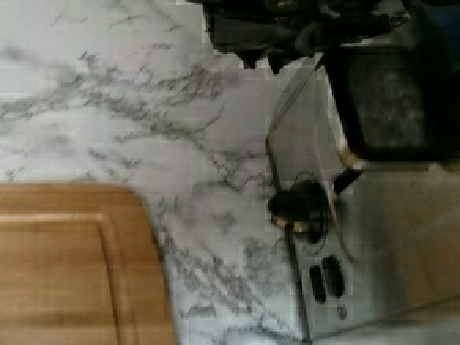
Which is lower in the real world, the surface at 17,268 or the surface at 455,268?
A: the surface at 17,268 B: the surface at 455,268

A

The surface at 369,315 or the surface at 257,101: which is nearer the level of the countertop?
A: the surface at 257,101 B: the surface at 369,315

A

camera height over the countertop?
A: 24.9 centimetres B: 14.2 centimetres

A

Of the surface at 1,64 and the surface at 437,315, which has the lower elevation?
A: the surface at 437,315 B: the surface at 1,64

B

